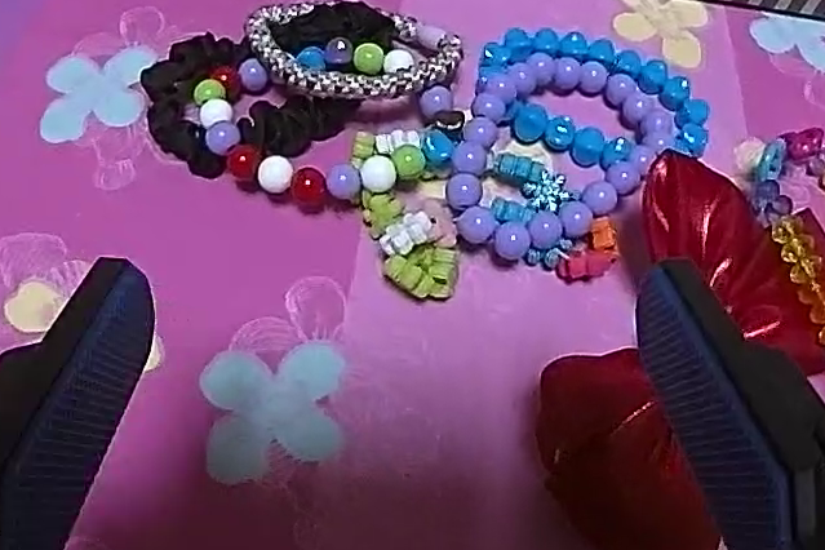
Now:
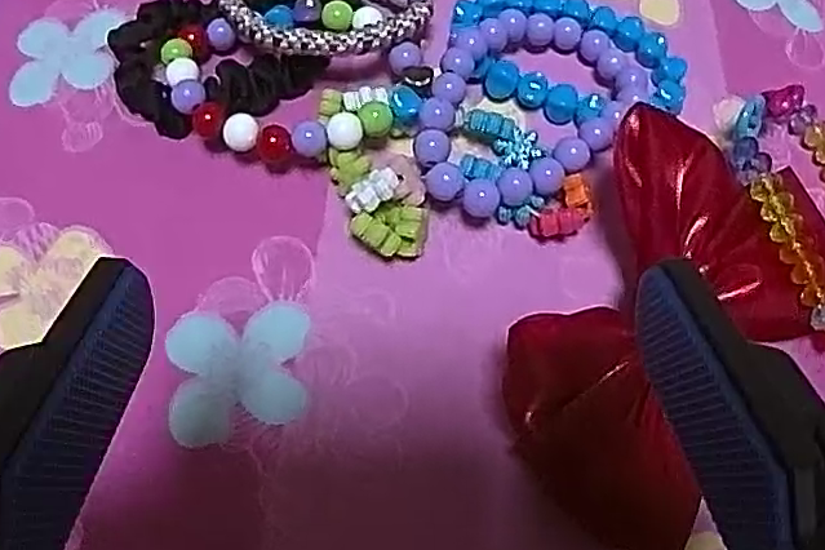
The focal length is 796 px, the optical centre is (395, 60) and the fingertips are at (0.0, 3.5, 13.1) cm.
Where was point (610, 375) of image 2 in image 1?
[636, 414]
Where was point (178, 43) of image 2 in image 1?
[211, 83]
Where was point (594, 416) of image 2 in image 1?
[622, 454]
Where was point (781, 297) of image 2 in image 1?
[800, 336]
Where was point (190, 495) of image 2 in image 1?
[225, 528]
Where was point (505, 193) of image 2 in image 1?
[535, 236]
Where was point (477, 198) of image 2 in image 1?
[508, 241]
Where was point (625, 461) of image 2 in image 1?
[651, 496]
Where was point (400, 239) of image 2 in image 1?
[433, 281]
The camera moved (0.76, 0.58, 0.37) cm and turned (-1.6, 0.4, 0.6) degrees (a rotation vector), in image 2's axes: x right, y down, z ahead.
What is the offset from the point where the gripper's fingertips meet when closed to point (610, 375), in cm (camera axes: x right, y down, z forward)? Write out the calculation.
Match in image 1: (636, 414)
Lens distortion: too large to triangulate
Depth ~ 15.2 cm
Right of the camera ~ 4.5 cm
Down from the camera ~ 6.5 cm
From the fingertips = (right, down, depth) - fingertips = (4.5, 6.5, 15.2) - (0.0, 3.5, 13.1) = (4.5, 3.0, 2.1) cm
Between the fingers? no
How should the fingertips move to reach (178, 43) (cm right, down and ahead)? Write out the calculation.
Match in image 1: (211, 83)
Lens distortion: too large to triangulate
Depth ~ 22.1 cm
Right of the camera ~ -6.2 cm
Down from the camera ~ -0.5 cm
From the fingertips = (right, down, depth) - fingertips = (-6.2, -0.5, 22.1) - (0.0, 3.5, 13.1) = (-6.2, -4.0, 9.0) cm
Between the fingers? no
